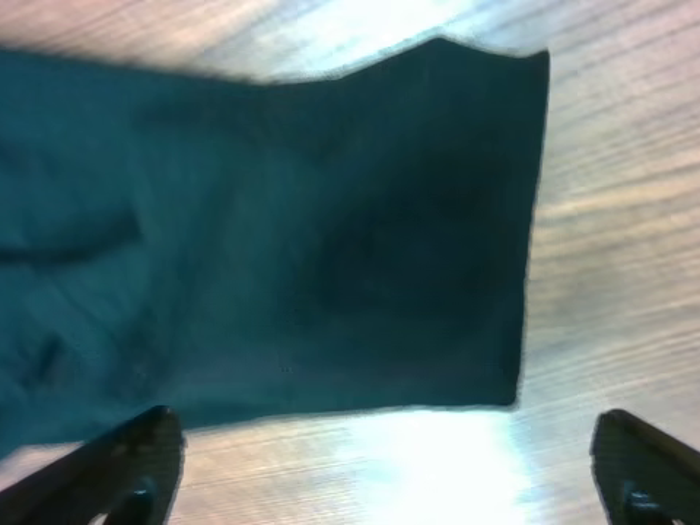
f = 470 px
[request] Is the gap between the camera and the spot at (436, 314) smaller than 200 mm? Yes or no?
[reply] No.
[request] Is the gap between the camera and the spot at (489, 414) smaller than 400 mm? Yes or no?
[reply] Yes.
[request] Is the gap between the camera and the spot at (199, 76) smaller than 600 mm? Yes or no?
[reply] Yes.
